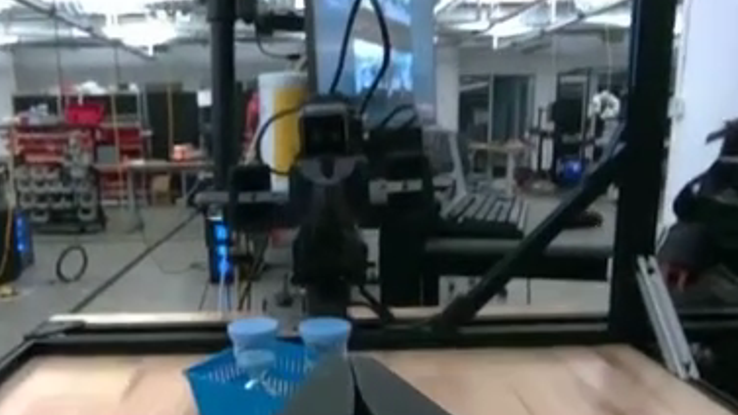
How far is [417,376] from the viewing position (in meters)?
0.694

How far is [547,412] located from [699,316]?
1.103 ft

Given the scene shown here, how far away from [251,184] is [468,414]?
0.984 ft

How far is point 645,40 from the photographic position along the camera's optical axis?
2.385 feet

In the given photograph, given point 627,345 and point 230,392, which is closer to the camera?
point 230,392

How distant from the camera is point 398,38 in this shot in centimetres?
137.2

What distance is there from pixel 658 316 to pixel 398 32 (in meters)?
0.828

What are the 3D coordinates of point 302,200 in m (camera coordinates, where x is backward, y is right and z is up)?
(-0.579, -0.062, 0.006)

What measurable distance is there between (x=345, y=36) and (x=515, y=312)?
551 mm

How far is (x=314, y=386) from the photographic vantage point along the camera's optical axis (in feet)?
0.289

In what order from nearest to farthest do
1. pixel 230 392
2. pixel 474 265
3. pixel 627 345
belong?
pixel 230 392 < pixel 627 345 < pixel 474 265

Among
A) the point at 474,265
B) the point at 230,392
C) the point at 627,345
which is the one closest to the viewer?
the point at 230,392

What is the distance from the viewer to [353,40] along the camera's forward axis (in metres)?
1.169

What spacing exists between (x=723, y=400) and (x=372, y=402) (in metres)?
0.687

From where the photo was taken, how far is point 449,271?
3.655 feet

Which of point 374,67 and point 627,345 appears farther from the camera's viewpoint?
point 374,67

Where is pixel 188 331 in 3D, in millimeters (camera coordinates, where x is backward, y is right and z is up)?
(-776, -230, -158)

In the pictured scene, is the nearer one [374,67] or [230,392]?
[230,392]

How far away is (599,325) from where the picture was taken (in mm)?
821

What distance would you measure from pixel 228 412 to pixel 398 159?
281mm

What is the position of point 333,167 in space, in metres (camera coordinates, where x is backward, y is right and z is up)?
(-0.585, -0.034, 0.036)

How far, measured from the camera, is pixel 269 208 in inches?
23.71

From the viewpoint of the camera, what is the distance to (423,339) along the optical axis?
0.785 metres
